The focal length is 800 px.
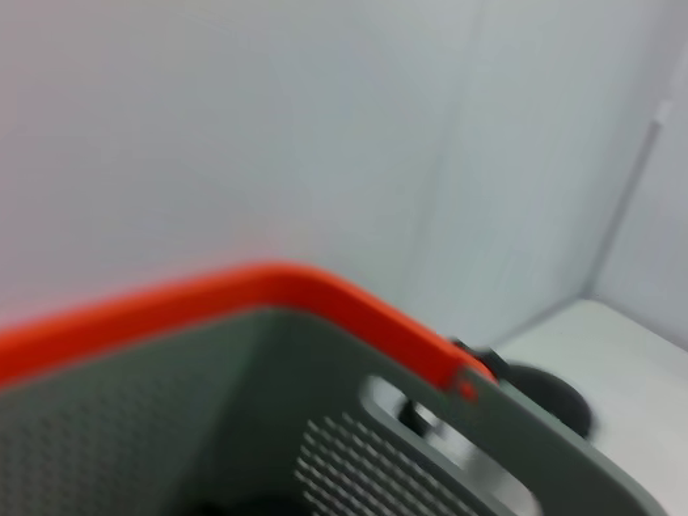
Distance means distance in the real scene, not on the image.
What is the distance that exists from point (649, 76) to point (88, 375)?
2.000 feet

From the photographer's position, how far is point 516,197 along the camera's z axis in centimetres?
67.3

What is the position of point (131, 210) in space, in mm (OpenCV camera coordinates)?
(-97, -22, 369)

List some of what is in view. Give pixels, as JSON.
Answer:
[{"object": "orange band", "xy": [261, 291]}]

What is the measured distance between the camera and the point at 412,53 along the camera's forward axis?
1.550 ft

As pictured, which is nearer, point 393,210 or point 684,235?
point 393,210

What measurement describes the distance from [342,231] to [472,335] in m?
0.278

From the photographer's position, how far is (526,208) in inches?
27.51

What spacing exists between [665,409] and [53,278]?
600 millimetres

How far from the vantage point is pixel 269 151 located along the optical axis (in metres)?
0.420

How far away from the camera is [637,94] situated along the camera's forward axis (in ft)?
2.516

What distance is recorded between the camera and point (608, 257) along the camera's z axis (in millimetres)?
916

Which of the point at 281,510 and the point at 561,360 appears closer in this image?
the point at 281,510

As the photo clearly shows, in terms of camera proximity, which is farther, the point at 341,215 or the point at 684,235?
the point at 684,235

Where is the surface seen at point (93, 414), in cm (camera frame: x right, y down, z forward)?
(-12.1, 7.6, 38.7)

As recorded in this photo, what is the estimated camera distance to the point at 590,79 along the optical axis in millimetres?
674

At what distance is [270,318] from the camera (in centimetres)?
44.4

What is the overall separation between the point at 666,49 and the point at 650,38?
0.047m
